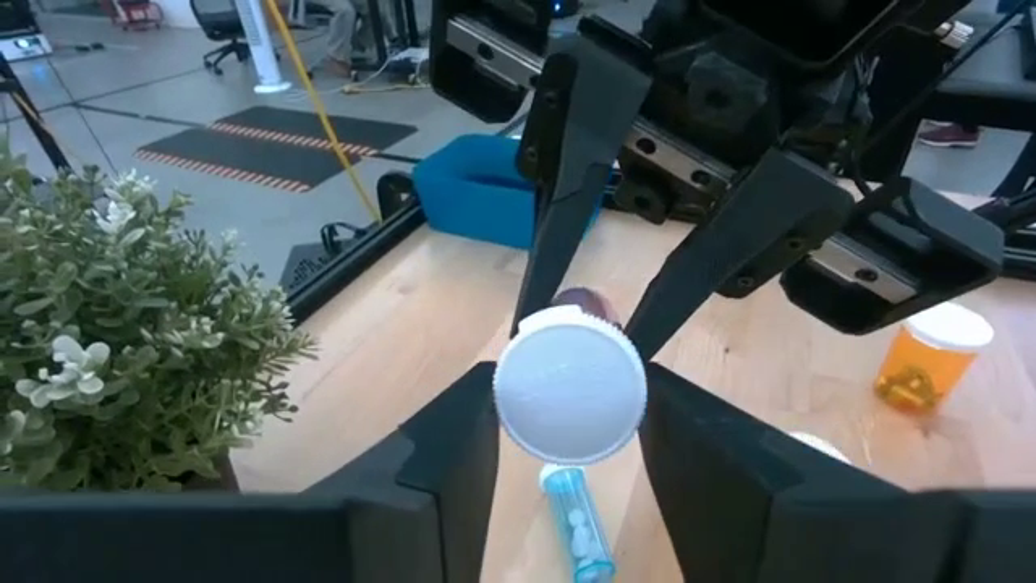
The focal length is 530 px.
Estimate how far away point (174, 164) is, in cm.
295.2
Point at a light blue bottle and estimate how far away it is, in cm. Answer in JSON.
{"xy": [577, 527], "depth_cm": 27.2}
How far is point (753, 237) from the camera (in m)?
0.14
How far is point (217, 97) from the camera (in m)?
3.92
